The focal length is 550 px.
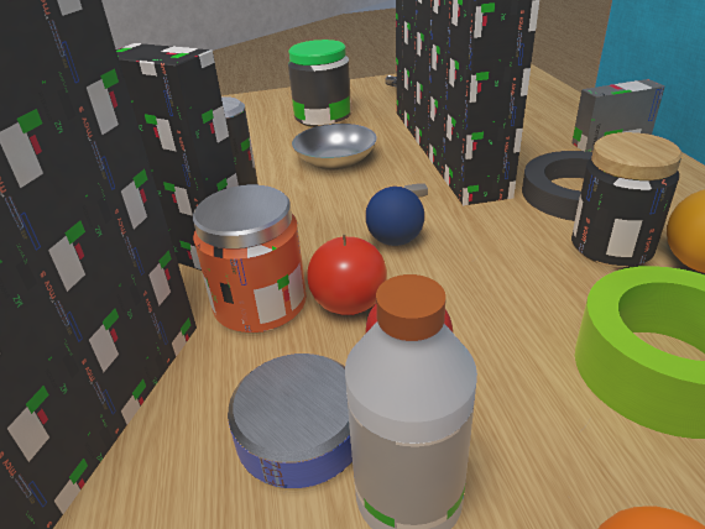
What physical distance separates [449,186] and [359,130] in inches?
6.27

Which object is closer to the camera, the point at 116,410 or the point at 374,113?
the point at 116,410

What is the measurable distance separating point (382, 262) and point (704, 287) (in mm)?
226

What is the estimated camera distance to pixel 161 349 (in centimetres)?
40.4

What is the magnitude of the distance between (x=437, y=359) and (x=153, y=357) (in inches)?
9.45

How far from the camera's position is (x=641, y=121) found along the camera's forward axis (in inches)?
26.31

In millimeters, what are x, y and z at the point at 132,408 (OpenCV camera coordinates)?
(-153, 100, 379)

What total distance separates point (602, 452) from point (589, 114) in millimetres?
442

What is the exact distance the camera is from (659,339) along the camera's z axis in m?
0.417

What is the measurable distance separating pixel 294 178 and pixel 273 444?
40.4 cm

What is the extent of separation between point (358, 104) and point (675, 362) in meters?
0.633

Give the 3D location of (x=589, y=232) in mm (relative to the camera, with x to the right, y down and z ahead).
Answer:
(205, -28, 482)

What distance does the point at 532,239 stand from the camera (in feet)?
1.744

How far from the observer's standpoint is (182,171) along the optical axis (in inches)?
17.74

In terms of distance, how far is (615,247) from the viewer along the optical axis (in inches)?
18.61

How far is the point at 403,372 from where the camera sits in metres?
0.240

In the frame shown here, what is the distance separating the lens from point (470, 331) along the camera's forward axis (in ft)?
1.422

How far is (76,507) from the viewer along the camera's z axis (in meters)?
0.328

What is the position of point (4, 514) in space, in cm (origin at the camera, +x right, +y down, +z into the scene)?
(-18.0, 13.0, 28.1)
